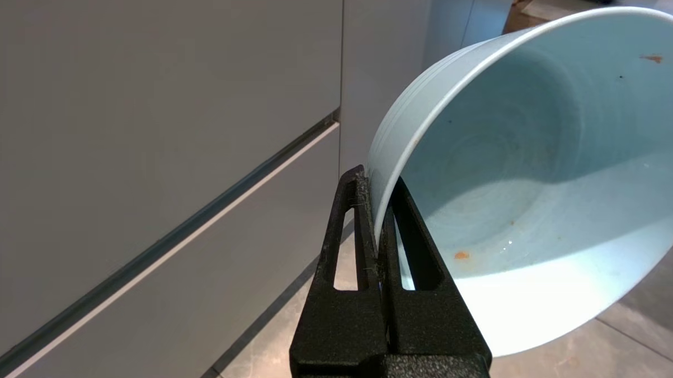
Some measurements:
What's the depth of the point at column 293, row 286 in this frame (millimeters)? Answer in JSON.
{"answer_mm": 823}
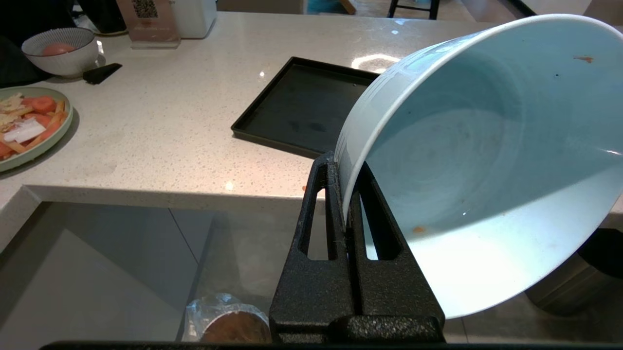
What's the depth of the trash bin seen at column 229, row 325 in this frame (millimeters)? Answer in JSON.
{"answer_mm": 827}
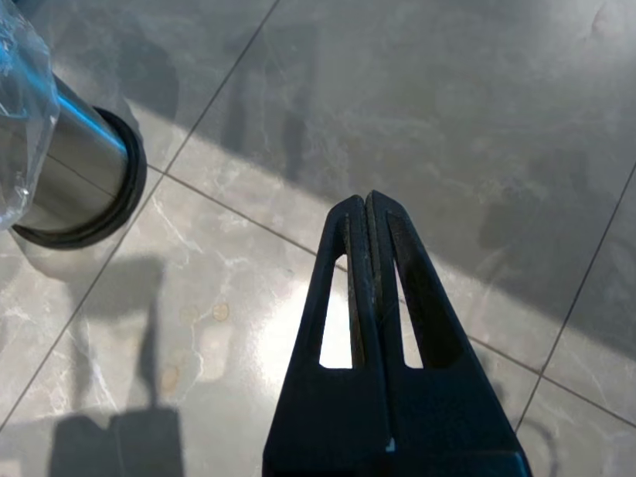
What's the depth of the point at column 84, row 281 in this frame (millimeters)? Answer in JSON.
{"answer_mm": 703}
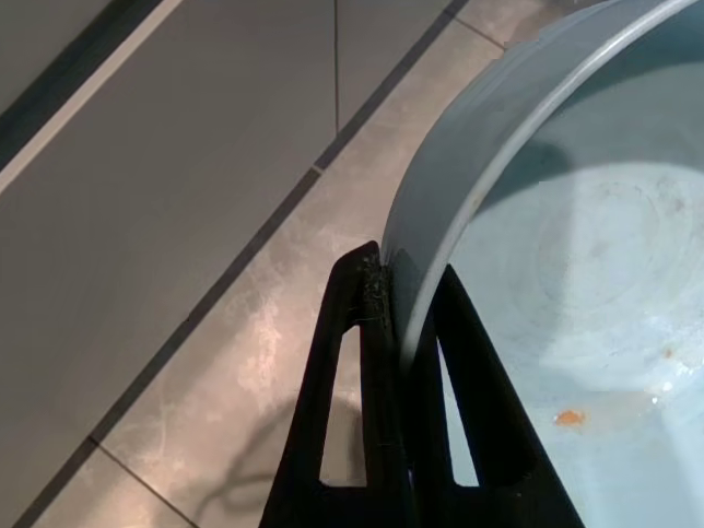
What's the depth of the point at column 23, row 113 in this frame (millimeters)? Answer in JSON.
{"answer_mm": 290}
